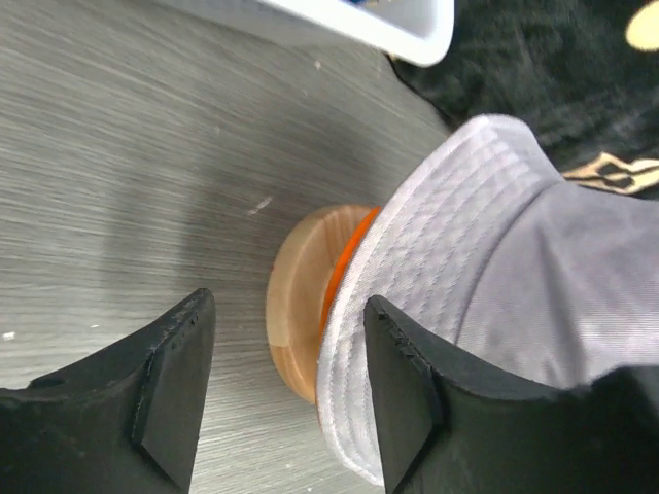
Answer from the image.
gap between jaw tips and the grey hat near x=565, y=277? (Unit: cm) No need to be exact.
Around 11 centimetres to the grey hat near x=565, y=277.

